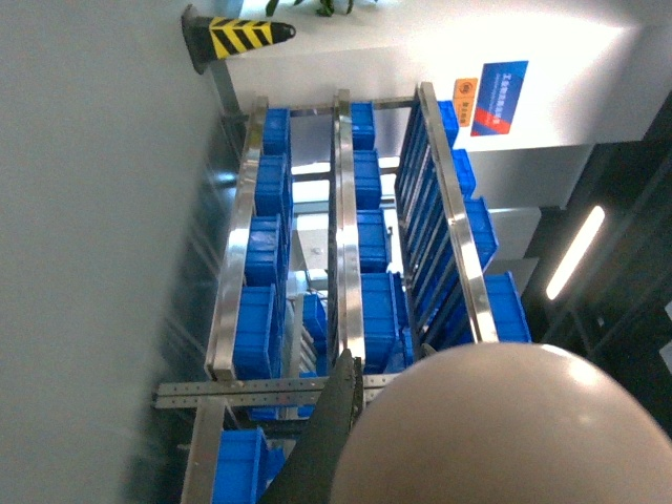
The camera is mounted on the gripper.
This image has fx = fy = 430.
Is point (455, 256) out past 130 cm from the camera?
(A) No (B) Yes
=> (B)
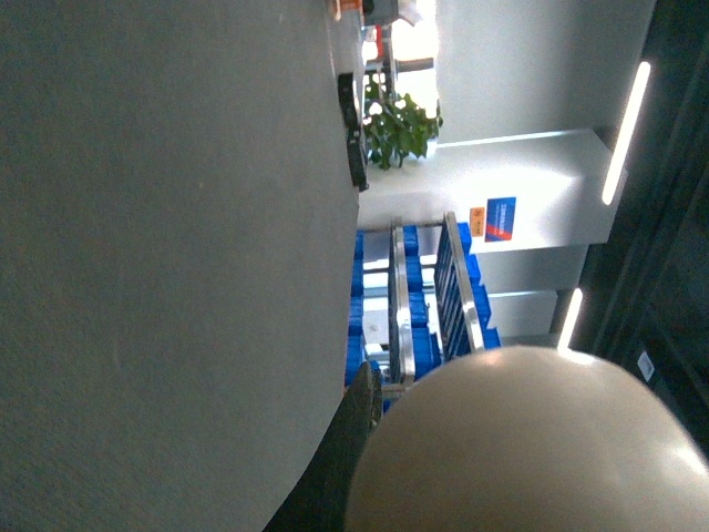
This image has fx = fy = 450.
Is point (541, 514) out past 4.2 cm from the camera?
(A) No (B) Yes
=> (B)
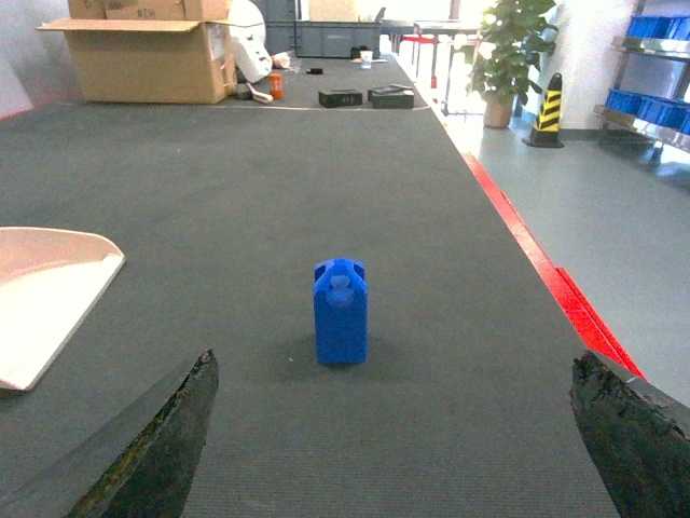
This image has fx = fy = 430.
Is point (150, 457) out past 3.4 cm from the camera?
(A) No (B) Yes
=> (B)
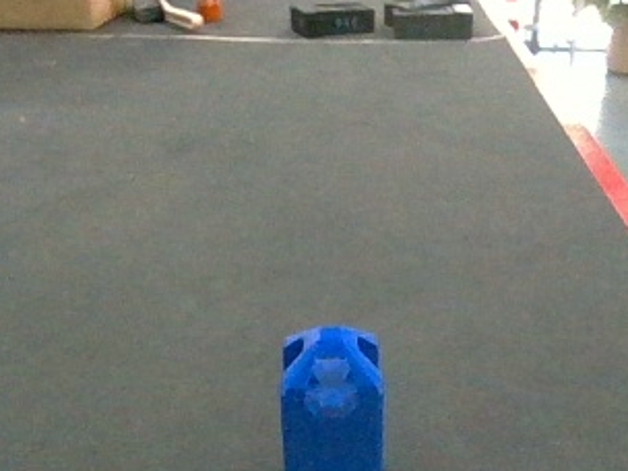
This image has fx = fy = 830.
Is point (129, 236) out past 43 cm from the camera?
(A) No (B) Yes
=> (B)
